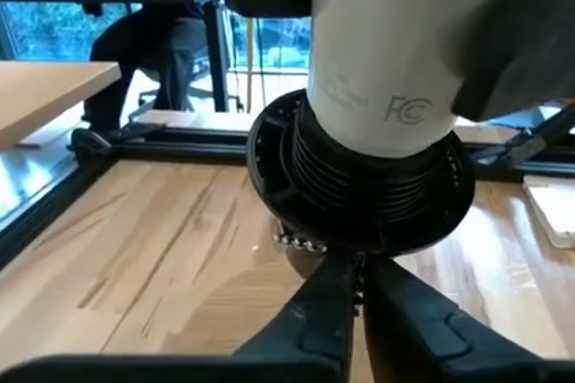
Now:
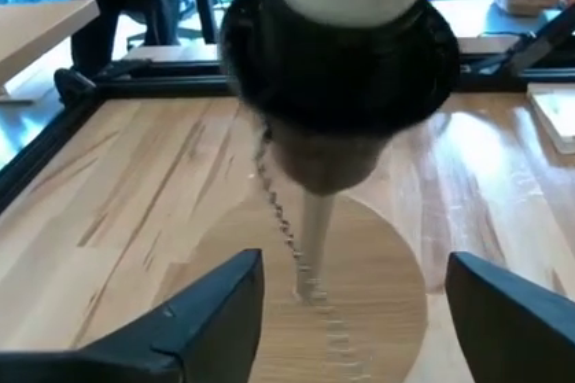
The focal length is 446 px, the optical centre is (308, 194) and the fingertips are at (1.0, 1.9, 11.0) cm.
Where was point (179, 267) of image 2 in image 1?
[174, 337]
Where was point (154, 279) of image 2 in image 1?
[151, 347]
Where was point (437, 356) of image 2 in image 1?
out of view
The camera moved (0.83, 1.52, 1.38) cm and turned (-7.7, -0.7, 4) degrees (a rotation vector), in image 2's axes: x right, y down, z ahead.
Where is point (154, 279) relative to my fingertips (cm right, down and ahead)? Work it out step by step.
Match in image 1: (151, 347)
Lens distortion: small
With the camera's turn undone = (151, 347) rotated by (7.7, 0.7, -4) degrees = (171, 292)
Disparity in x = 171 − 154 = 17 px
Pixels from centre = 171 − 308 = -137 px
Depth = (focal length × move right − pixels from centre × move ahead) / disparity = (446 × 0.83 − (-137) × 1.38) / 17 = (370.18 − (-189.06)) / 17 = 559.24 / 17 = 32.9 cm
Right of the camera = (x − centre x) × depth / focal length = (154 − 308) × 32.9 / 446 = -11.4 cm
Down from the camera = (y − centre y) × depth / focal length = (279 − 194) × 32.9 / 446 = 6.3 cm
From the fingertips = (right, down, depth) − fingertips = (-11.4, 6.3, 32.9) − (1.0, 1.9, 11.0) = (-12.4, 4.4, 21.9) cm
Between the fingers? no
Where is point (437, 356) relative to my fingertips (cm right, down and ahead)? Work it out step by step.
Match in image 1: out of view, so can't triangulate
Depth by eye ≈ 27.4 cm
Right of the camera = (x − centre x) × depth / focal length = (437 − 308) × 27.4 / 446 = 7.9 cm
Down from the camera = (y − centre y) × depth / focal length = (356 − 194) × 27.4 / 446 = 10.0 cm
From the fingertips = (right, down, depth) − fingertips = (7.9, 10.0, 27.4) − (1.0, 1.9, 11.0) = (6.9, 8.1, 16.4) cm
Between the fingers? no
